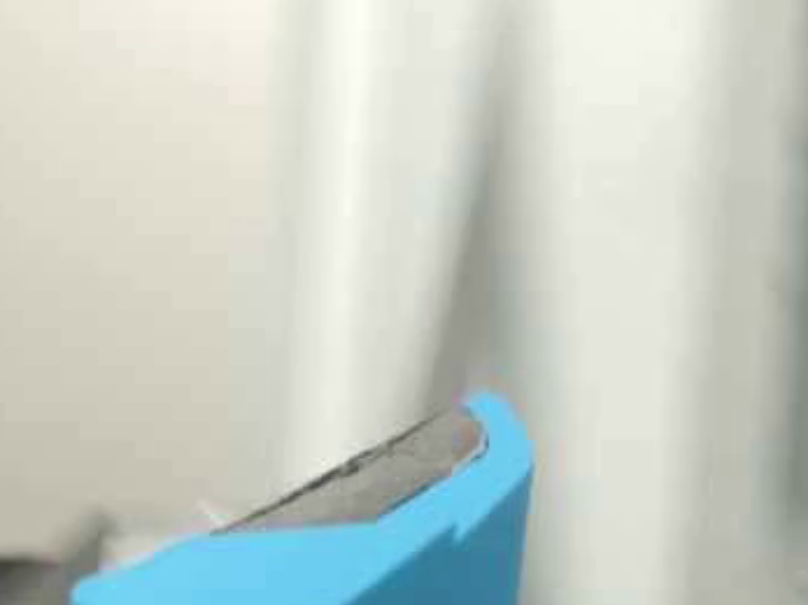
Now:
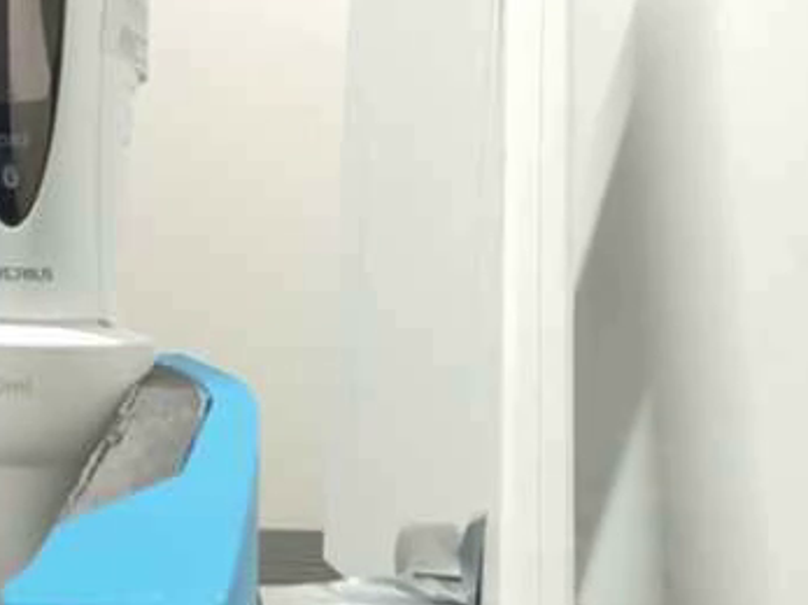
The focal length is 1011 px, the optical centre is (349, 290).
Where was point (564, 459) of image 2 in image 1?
[376, 391]
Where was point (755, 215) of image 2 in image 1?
[578, 169]
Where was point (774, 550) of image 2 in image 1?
[595, 487]
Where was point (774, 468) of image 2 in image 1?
[594, 409]
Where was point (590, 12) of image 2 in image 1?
out of view
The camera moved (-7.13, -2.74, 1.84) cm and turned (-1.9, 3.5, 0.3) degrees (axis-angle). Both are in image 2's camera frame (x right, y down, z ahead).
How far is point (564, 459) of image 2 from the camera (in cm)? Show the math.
In image 1: (376, 391)
Lens distortion: small
Corrected for the turn = (376, 391) rotated by (1.9, -3.5, -0.3) degrees = (315, 357)
Shift in x = 315 - 564 = -249 px
Pixels from centre = 315 - 349 = -34 px
Depth = (focal length * move right - pixels from centre * move ahead) / shift = (1011 * (-7.13) - (-34) * 1.84) / (-249) = (-7208.43 - (-62.56)) / (-249) = -7145.87 / (-249) = 28.7 cm
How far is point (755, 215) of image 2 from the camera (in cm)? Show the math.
In image 1: (578, 169)
Lens distortion: small
Corrected for the turn = (578, 169) rotated by (1.9, -3.5, -0.3) degrees = (514, 135)
Shift in x = 514 - 755 = -241 px
Pixels from centre = 514 - 349 = 165 px
Depth = (focal length * move right - pixels from centre * move ahead) / shift = (1011 * (-7.13) - 165 * 1.84) / (-241) = (-7208.43 - 303.6) / (-241) = -7512.03 / (-241) = 31.2 cm
